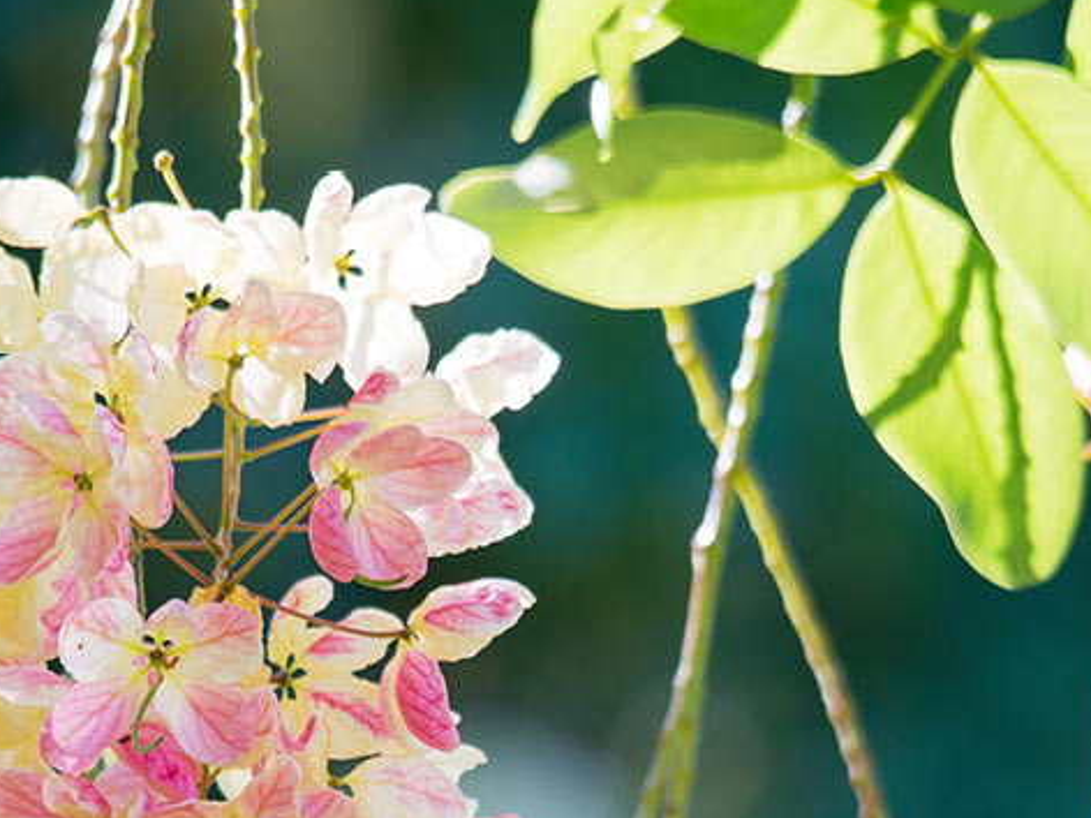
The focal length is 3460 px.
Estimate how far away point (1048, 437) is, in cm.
69.8
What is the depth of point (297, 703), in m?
0.609
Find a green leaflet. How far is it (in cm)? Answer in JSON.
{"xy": [657, 206], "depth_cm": 65.0}
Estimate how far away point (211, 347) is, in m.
0.607
